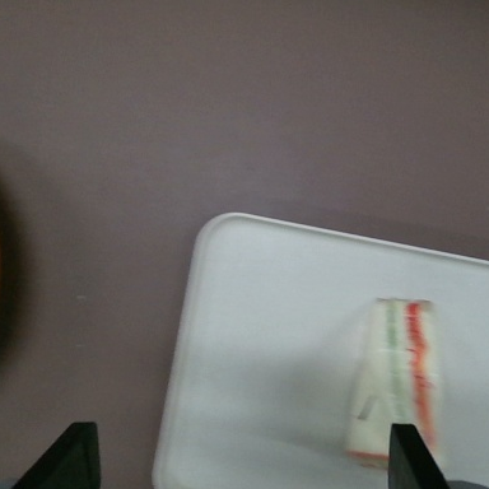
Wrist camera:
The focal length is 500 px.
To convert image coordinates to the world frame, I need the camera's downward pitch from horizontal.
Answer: approx. 84°
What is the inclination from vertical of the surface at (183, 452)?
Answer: approx. 89°
